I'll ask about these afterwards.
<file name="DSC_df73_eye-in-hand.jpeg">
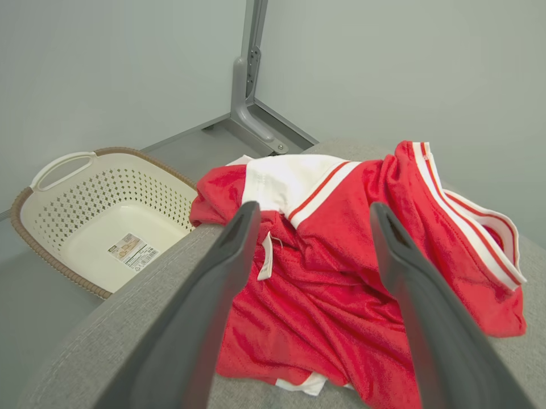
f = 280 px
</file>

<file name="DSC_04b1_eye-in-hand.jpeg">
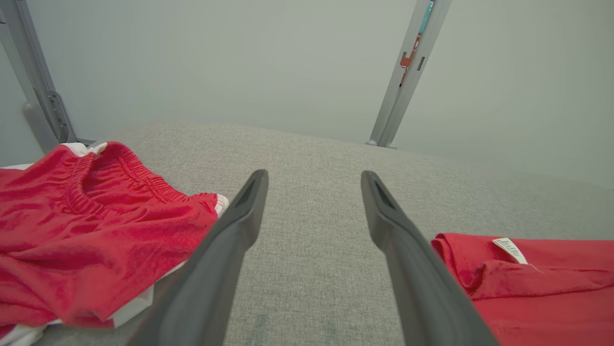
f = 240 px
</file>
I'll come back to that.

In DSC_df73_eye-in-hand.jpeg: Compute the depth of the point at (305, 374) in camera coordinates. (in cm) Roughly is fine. 18 cm.
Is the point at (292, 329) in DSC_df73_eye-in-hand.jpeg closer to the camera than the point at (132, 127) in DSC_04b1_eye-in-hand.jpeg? Yes.
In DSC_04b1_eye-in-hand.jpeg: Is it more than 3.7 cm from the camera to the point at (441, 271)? Yes.
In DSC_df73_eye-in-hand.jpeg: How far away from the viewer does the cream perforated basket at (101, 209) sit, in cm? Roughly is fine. 64 cm.
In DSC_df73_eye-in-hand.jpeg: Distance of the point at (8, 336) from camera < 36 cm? No.
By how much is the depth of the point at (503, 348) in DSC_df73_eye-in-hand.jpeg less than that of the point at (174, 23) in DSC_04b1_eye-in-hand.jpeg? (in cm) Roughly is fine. 35 cm.
